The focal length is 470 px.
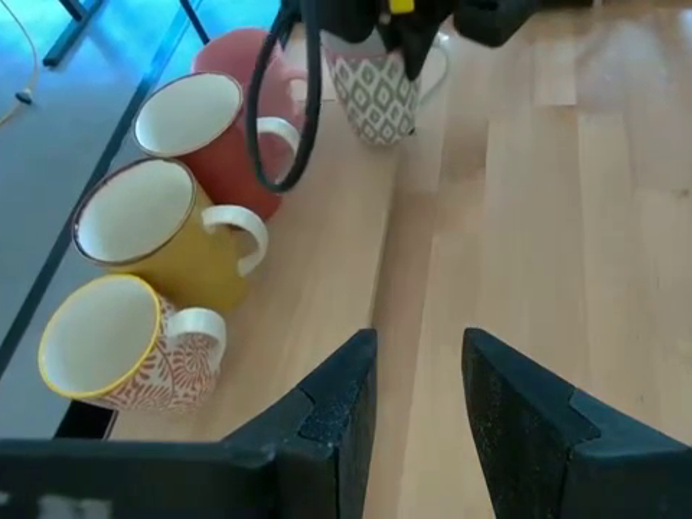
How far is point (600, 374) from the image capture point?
1.168 ft

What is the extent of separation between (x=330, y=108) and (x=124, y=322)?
318mm

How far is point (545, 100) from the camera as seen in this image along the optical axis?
510 millimetres

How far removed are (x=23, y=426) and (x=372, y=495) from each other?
56.23 inches

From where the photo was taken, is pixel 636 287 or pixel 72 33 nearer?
pixel 636 287

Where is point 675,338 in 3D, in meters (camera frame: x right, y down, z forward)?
(0.264, 0.063, 0.355)

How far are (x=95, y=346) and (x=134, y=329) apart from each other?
29 mm

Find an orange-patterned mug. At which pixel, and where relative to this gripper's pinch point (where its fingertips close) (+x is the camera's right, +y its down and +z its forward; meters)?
(126, 346), offset (-0.161, 0.037, 0.205)

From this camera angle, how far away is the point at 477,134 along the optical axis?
1.668 feet

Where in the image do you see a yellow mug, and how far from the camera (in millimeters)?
[162, 237], 320 millimeters

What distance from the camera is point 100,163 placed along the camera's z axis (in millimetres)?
1937

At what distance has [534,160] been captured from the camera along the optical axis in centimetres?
47.4

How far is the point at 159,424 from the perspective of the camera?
0.38 m

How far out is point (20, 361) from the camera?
4.960 ft

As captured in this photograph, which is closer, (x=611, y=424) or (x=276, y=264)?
(x=611, y=424)

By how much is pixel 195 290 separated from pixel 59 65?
8.571 feet

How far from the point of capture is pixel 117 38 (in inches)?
95.74

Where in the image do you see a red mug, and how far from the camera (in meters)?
[219, 130], 0.361 meters

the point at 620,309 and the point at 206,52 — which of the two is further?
the point at 206,52

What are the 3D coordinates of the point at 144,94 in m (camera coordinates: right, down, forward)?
(-0.890, -0.734, 2.129)
